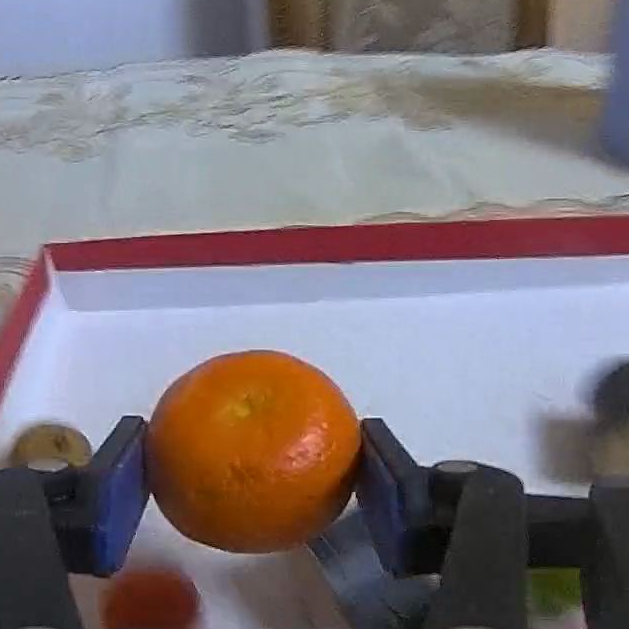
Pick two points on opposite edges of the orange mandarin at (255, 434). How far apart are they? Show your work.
Real size ≈ 4.0 cm
Opposite edges: (255, 350), (255, 554)
Size in pixels = 554 - 350 = 204 px
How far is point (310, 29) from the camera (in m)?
0.843
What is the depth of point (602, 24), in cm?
99.9
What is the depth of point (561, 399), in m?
0.260
